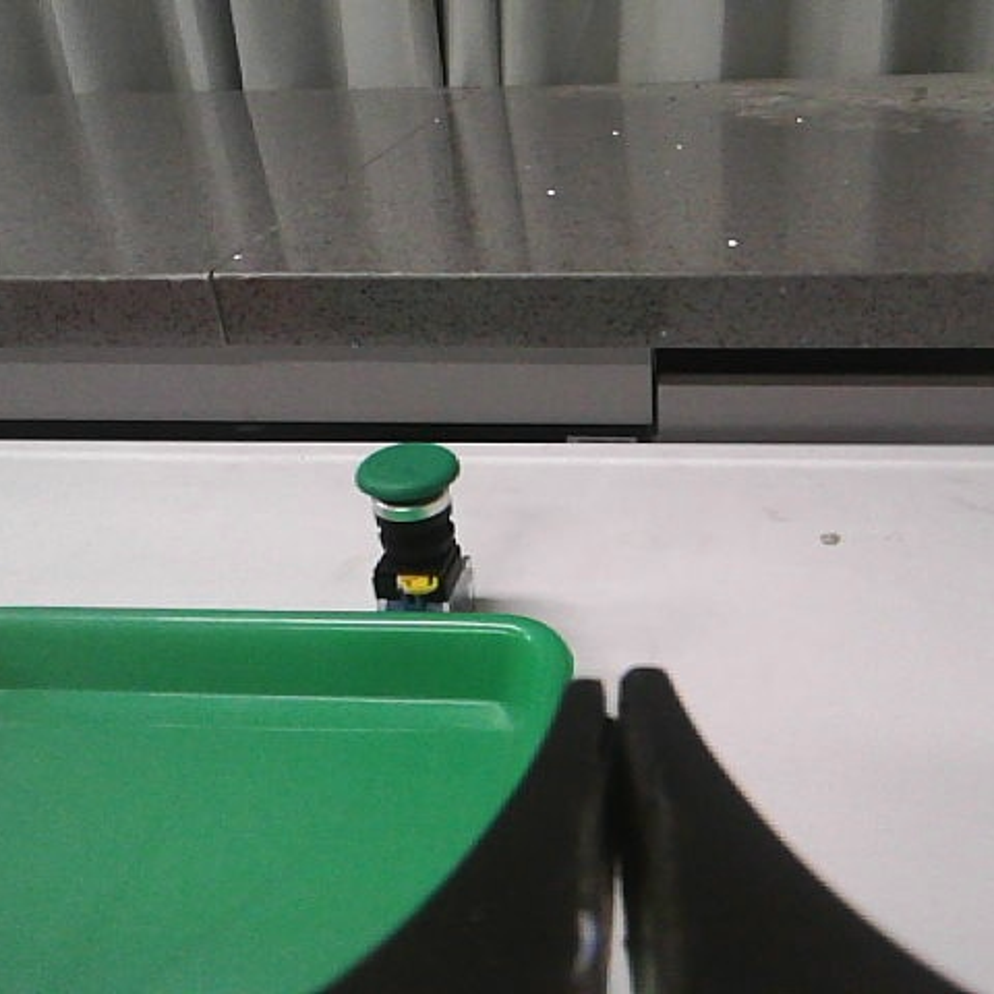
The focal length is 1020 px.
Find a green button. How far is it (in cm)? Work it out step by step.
Pixel: (402, 475)
Opposite edges: (357, 474), (458, 474)
Apparent size = 458 - 357 = 101 px
Real size ≈ 3.7 cm
Distance = focal length × real size / apparent size = 1020 × 3.7 / 101 = 37.4 cm
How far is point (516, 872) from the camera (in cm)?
7.5
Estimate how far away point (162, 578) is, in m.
0.460
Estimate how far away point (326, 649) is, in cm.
37.9
